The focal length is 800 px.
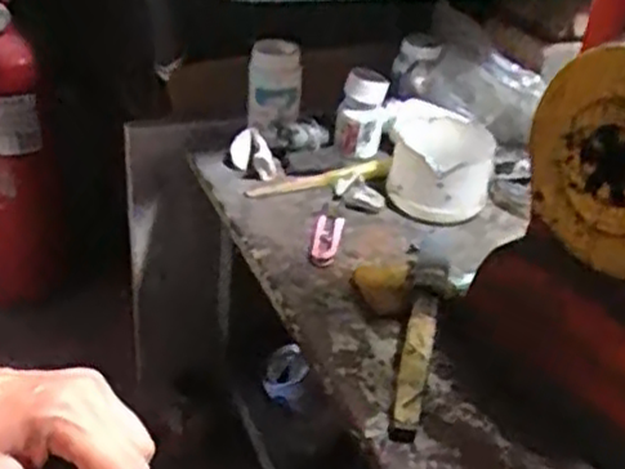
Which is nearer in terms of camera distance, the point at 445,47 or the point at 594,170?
the point at 594,170

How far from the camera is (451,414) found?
1.689ft

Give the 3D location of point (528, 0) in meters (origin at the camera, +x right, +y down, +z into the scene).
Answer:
(0.229, -0.247, 0.844)

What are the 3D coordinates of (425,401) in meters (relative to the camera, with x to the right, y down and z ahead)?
(0.076, 0.112, 0.535)

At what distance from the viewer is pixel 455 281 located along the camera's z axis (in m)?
0.626

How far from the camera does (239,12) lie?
2.441 ft

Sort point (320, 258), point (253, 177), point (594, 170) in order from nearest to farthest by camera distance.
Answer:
point (594, 170) < point (320, 258) < point (253, 177)

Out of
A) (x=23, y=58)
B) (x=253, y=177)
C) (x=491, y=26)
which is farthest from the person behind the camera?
(x=23, y=58)

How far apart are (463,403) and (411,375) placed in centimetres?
3.8

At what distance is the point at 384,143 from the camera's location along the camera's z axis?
79.1 centimetres

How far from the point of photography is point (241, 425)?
83.7 cm

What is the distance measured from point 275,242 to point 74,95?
0.655m

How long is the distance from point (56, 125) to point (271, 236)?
67.2 cm

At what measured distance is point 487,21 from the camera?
0.817 metres

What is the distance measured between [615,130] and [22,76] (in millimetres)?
773

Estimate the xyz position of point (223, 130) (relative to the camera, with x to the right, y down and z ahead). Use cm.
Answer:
(-8.7, -10.2, 79.1)

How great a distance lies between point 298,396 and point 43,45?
65.1 centimetres

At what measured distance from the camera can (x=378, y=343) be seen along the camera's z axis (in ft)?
1.853

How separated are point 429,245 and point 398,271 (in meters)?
0.034

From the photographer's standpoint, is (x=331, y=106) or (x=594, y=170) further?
(x=331, y=106)

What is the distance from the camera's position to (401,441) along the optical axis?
49.2 centimetres

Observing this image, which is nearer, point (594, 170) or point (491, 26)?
point (594, 170)

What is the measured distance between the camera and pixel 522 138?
2.546ft
